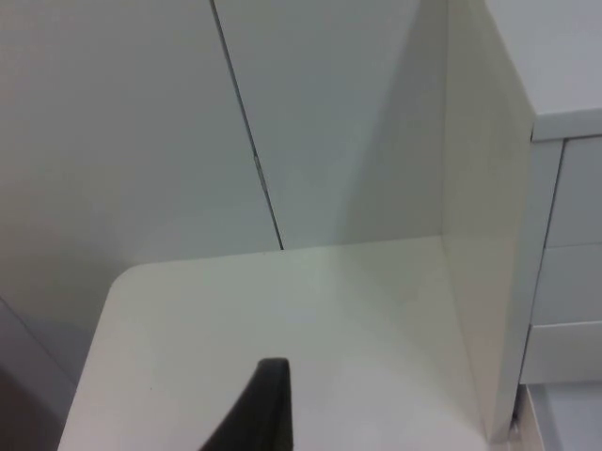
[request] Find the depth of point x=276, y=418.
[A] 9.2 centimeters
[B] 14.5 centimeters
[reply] A
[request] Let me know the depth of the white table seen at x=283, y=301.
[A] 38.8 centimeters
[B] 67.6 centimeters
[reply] B
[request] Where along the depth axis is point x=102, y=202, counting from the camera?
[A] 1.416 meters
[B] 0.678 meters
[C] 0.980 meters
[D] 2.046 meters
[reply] B
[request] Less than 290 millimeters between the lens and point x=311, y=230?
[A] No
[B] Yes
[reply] A
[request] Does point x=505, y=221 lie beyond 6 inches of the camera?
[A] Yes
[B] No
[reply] A
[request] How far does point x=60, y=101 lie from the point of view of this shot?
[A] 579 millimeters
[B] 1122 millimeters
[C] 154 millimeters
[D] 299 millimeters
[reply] A
